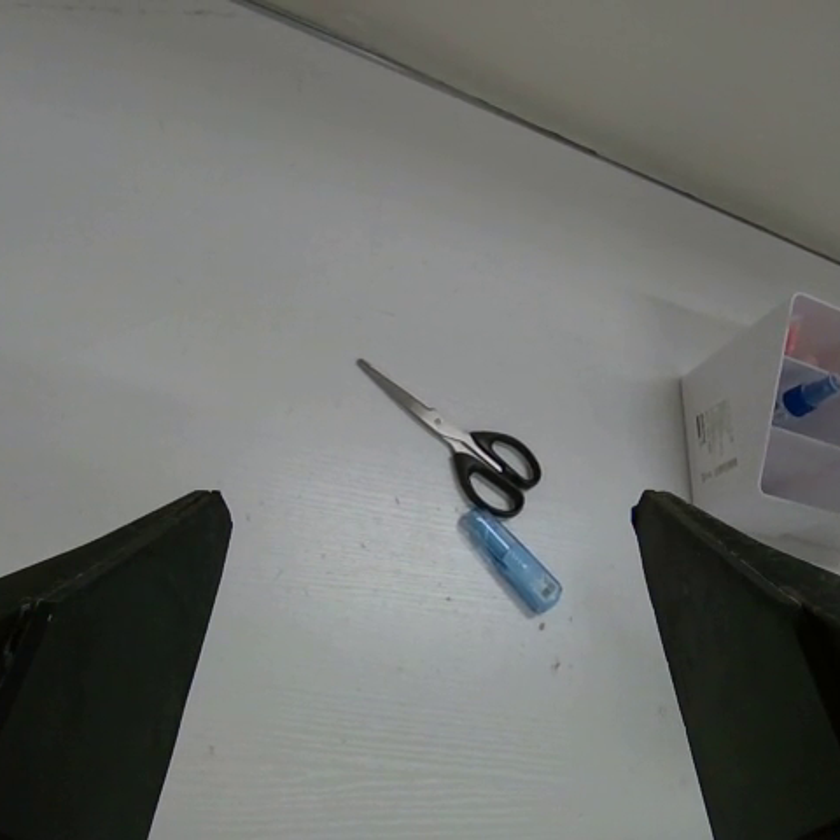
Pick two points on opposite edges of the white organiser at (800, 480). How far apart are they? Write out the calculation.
Actual span ~ 18.7 cm
Edges: (788, 534), (833, 306)
Apparent span = sqrt((833 - 788)**2 + (534 - 306)**2) = 232 px
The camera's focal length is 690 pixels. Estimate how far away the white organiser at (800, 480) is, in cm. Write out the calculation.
Distance from the camera = focal length * actual span / apparent span = 690 * 18.7 / 232 = 55.6 cm
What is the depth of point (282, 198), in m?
0.522
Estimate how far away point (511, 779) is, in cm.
41.6
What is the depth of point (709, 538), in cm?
11.1
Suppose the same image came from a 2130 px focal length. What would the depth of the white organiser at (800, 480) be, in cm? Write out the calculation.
Distance from the camera = focal length * actual span / apparent span = 2130 * 18.7 / 232 = 171.7 cm
